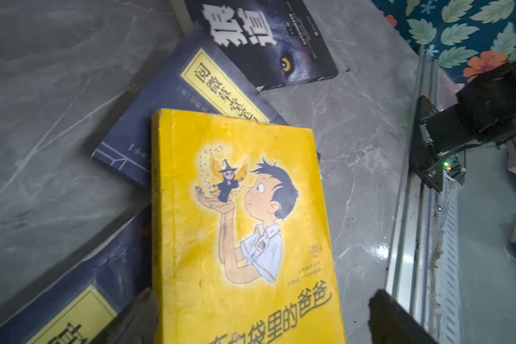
Query: In the left-right direction, how far is the yellow label at (201,74) from the fingers (inches)? Positive means right.
Result: -2
Query: In the image, to point at the yellow label at (201,74), up or down for the end effector?
Result: up
Query: gripper pushed 4 in where it points... still short of the yellow label at (201,74)? (Y/N)
Result: Y
Query: Is the robot's tool lined up with the book at (246,287), allowing 1 in of error? (Y/N)
Result: N
